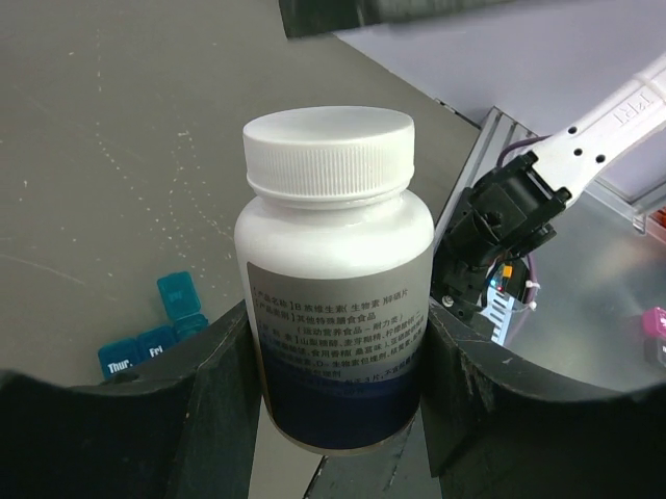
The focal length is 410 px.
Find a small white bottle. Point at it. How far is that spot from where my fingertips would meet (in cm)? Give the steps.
Where the fingertips would meet: at (340, 302), depth ≈ 14.9 cm
Small white bottle: at (334, 234), depth ≈ 8.4 cm
Ahead = object depth - fingertip depth = 8.4 - 14.9 = -6.5 cm
Right of the fingertips ≈ -0.2 cm
Down from the fingertips ≈ -2.2 cm
Total distance = √(ahead² + right² + down²) = √((-6.5)² + (-0.2)² + (-2.2)²) = 6.9 cm
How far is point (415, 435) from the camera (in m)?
0.384
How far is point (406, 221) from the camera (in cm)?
9.0
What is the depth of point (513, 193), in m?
0.385
